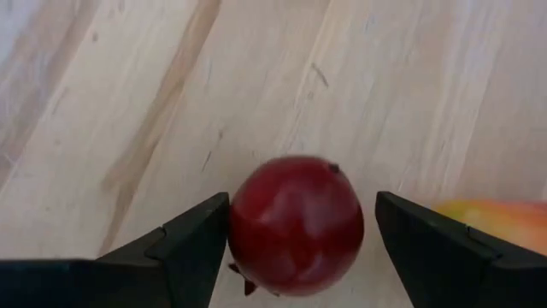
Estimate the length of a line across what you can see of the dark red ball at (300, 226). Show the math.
Physical span ≈ 4.7 cm
Opposite edges: (228, 226), (363, 226)
Span in pixels = 363 - 228 = 135 px
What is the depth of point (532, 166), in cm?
14.6
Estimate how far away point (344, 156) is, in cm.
13.3
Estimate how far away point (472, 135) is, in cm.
14.3
